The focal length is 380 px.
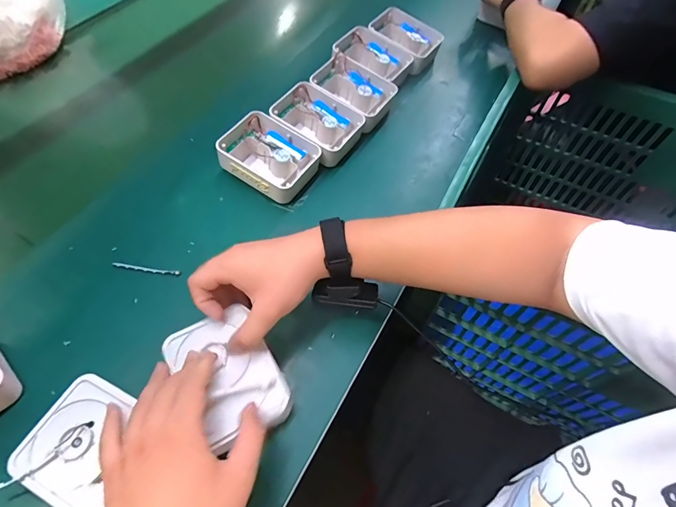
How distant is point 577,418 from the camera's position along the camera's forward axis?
59.8 cm

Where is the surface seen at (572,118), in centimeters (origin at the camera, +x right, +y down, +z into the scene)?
(43.6, -25.1, 70.1)

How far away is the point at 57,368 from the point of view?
414 millimetres

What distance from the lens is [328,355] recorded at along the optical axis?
1.452 ft

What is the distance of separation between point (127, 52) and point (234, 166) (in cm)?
78.2

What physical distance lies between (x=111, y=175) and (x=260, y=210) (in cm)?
48.6

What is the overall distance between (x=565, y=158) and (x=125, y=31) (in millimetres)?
1115

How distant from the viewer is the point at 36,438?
1.116ft

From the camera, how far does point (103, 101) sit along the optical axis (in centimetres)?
82.5

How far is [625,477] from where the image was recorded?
285 millimetres

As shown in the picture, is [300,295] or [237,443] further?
[300,295]

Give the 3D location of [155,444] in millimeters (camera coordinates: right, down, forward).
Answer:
(-137, 143, 282)

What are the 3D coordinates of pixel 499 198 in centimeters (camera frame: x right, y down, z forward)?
(38.3, -13.2, 89.7)

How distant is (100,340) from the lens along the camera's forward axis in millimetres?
436

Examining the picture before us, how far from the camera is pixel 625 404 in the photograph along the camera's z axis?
493mm

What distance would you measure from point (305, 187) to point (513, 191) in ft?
1.783

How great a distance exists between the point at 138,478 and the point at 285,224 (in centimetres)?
34.2

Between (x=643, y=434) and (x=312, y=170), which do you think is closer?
(x=643, y=434)

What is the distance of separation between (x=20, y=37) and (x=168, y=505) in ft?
2.702

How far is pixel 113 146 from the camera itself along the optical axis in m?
0.831

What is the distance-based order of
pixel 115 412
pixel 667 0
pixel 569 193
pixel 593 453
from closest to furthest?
pixel 593 453, pixel 115 412, pixel 667 0, pixel 569 193

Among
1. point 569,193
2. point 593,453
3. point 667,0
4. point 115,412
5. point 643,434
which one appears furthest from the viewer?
point 569,193

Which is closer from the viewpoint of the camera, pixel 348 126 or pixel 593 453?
pixel 593 453
